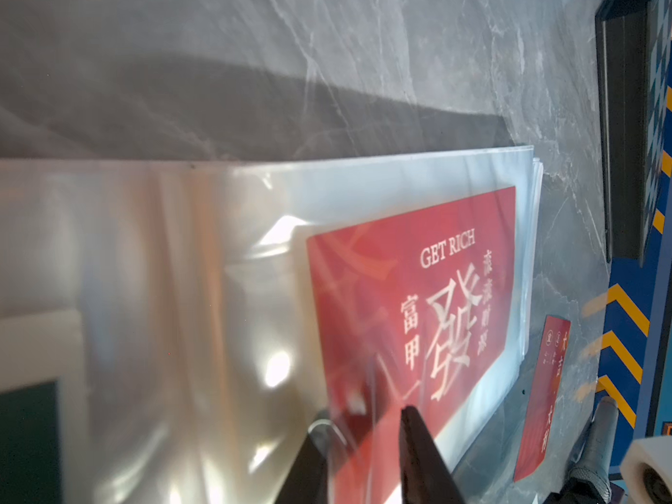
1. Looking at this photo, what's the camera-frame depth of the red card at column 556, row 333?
32.5 centimetres
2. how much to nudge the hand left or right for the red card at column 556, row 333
18.6 centimetres to the right
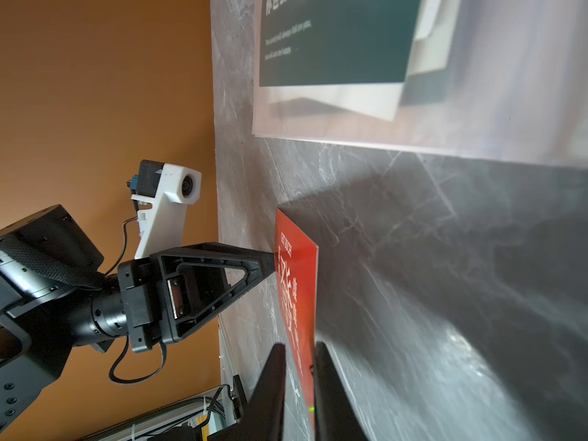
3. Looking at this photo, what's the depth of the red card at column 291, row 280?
15.9 centimetres
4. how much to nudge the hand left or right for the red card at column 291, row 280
0.5 centimetres to the left
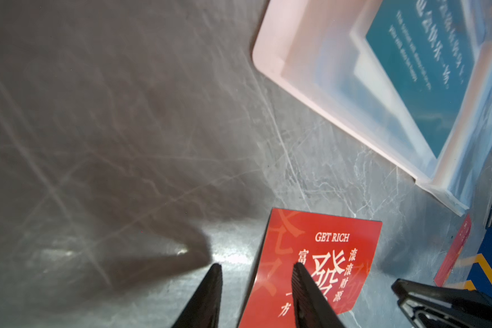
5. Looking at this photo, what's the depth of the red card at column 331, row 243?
15.3 centimetres
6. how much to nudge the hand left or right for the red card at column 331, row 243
5.9 centimetres to the right
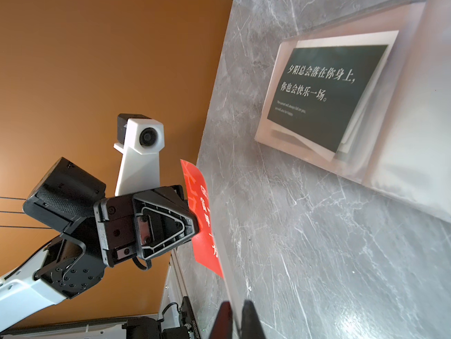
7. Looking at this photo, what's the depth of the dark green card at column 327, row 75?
25.0 centimetres
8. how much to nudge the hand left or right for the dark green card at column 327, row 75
9.6 centimetres to the right
